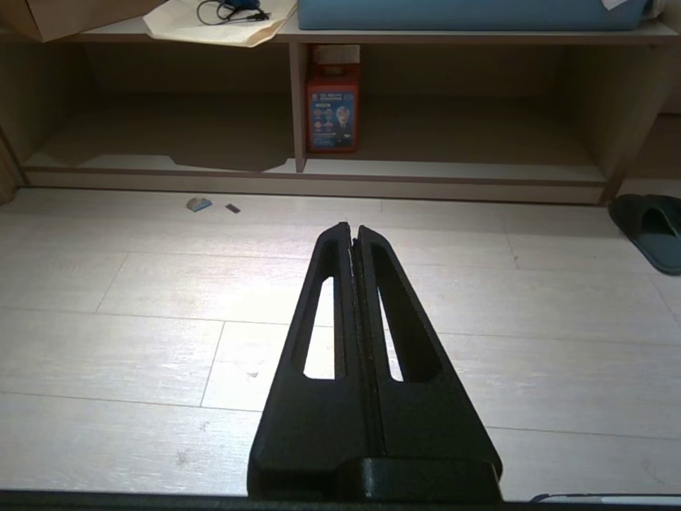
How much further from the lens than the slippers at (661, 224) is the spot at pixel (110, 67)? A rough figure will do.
0.4 m.

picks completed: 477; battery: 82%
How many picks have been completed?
477 picks have been completed.

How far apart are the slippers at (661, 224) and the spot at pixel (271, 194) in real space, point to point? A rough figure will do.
1.0 m.

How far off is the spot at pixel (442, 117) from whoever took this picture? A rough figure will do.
1.4 m.

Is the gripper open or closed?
Closed

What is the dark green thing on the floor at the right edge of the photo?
It looks like a slipper.

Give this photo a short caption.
Robot gripper facing a low shelf

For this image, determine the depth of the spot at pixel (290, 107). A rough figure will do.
1.5 m.

